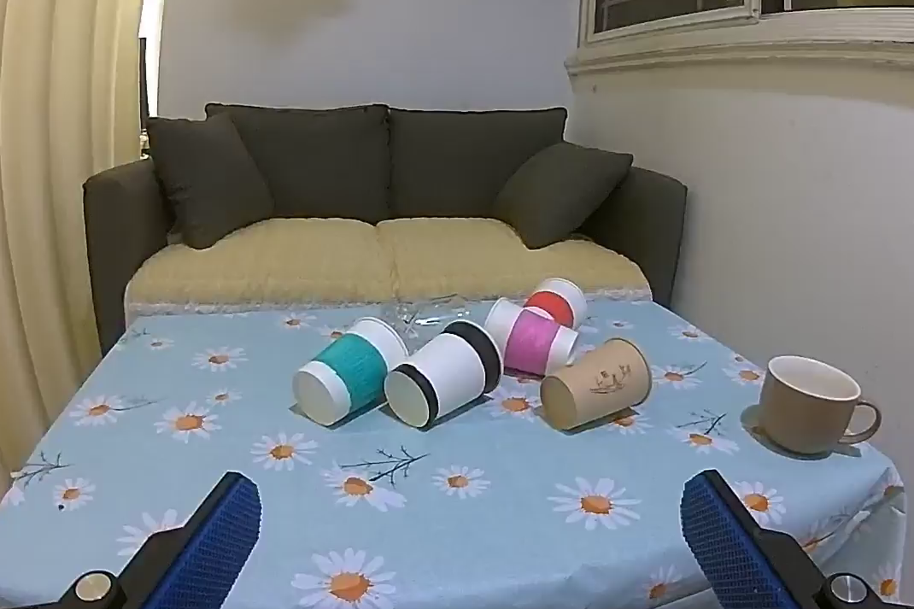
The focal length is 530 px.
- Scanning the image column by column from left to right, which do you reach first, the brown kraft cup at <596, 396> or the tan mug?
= the brown kraft cup
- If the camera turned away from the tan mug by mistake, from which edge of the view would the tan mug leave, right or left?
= right
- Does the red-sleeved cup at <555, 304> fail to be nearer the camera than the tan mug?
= yes
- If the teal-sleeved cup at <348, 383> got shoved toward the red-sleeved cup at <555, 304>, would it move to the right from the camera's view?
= yes
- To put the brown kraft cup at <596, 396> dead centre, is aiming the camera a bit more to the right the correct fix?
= yes
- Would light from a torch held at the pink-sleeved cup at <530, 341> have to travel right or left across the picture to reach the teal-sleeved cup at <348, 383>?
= left
